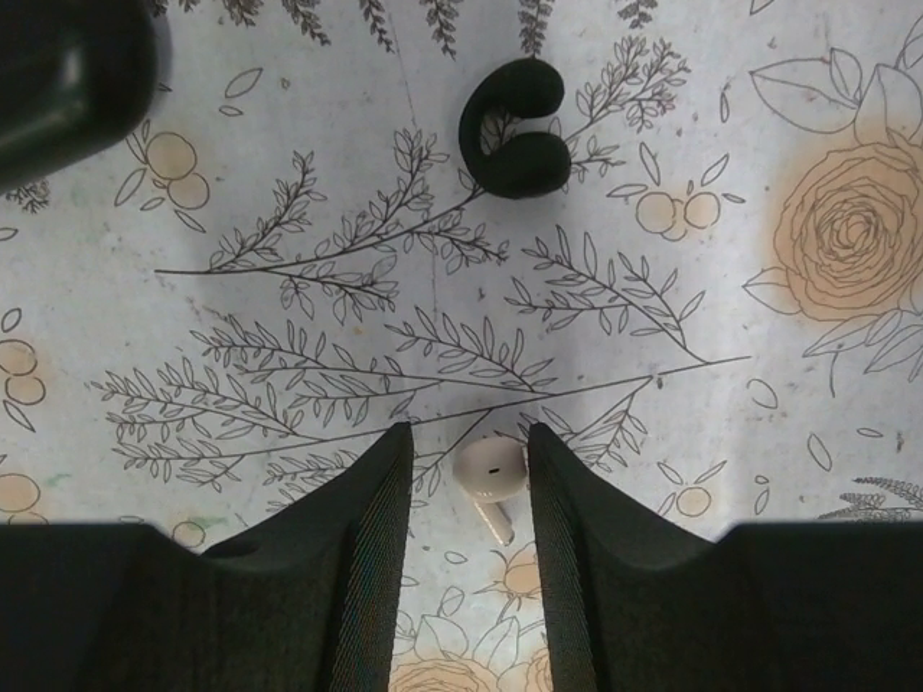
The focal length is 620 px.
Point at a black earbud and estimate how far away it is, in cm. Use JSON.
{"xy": [522, 172], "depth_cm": 12.6}
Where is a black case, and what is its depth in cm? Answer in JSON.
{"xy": [9, 80], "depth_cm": 10.4}
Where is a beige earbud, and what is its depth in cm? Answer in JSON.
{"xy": [489, 467], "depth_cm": 15.5}
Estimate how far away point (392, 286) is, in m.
0.141
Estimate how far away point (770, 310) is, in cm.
14.7
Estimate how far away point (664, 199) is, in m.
0.138
